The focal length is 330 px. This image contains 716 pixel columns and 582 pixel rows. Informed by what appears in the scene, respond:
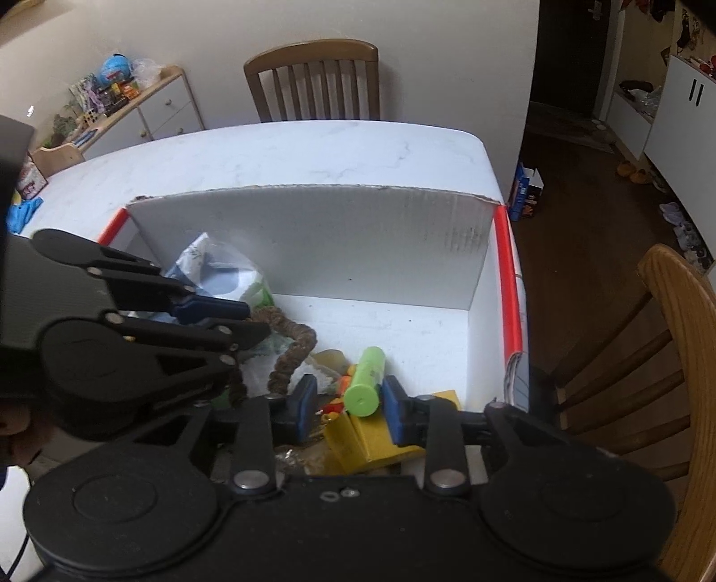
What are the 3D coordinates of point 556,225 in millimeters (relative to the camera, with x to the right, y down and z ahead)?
(954, -375, 1307)

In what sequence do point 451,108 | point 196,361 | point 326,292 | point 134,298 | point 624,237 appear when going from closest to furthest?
point 196,361 → point 134,298 → point 326,292 → point 451,108 → point 624,237

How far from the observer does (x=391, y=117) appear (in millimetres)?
1068

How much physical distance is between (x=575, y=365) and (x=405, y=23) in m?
1.05

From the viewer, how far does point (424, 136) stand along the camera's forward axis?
0.41 metres

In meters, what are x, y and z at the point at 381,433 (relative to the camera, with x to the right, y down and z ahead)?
(0.014, 0.061, 0.153)

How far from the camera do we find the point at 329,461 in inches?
6.59

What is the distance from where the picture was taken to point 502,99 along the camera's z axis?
90.8 cm

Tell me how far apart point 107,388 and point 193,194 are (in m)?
0.17

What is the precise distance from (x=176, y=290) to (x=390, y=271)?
0.14m

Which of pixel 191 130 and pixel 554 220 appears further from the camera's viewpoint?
pixel 554 220

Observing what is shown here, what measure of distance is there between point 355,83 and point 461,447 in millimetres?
1137

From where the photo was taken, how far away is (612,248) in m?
1.21

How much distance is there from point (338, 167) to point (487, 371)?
316 millimetres

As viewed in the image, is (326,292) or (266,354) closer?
(266,354)

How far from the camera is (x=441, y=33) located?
764mm

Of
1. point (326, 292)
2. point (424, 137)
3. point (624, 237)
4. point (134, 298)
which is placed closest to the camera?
point (134, 298)

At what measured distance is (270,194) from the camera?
0.20 metres

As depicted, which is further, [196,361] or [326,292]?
[326,292]

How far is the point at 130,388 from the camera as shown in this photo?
87mm

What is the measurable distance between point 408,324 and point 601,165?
7.497 ft

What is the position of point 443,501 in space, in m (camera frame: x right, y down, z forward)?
(0.017, 0.035, 0.051)

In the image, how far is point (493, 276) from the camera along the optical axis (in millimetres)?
163
